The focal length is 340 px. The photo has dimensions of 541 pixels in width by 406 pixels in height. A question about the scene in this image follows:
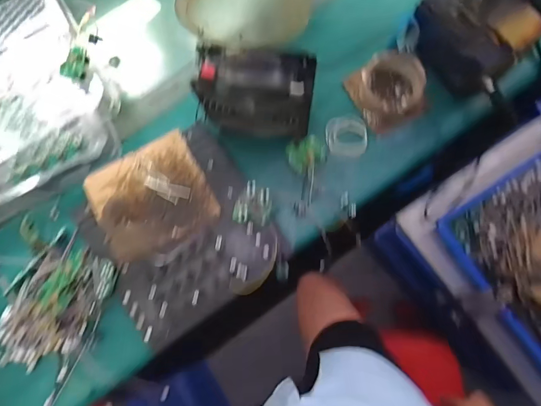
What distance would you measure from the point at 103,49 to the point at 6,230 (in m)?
0.320

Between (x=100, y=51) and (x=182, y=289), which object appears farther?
(x=100, y=51)

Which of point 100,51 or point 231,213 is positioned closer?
point 231,213

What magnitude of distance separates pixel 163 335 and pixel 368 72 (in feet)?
1.512

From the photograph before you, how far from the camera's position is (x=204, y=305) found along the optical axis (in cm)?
46.6

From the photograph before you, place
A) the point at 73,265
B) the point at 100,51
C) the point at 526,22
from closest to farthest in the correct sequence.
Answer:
the point at 526,22
the point at 73,265
the point at 100,51

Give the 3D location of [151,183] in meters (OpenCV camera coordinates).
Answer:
(-0.174, -0.028, 0.492)

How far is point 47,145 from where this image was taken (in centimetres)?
51.4

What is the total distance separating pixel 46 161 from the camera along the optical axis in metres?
0.511

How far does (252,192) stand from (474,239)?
47.2cm

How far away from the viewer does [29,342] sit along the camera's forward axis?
1.612 feet

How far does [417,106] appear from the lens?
472mm

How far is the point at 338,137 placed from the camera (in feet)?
1.654

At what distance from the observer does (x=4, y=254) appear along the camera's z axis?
515 mm

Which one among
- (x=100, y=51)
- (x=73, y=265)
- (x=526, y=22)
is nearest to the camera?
(x=526, y=22)

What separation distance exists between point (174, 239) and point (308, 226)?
7.53 inches

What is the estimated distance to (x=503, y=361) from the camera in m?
0.639

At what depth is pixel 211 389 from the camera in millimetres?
984

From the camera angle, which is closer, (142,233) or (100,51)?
(142,233)

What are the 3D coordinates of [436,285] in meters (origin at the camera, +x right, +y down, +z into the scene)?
(0.343, 0.171, 0.698)

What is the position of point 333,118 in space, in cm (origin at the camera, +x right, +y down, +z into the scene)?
(9.4, -12.7, 50.8)

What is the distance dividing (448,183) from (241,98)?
46.0 cm

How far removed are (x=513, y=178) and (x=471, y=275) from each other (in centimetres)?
20.2
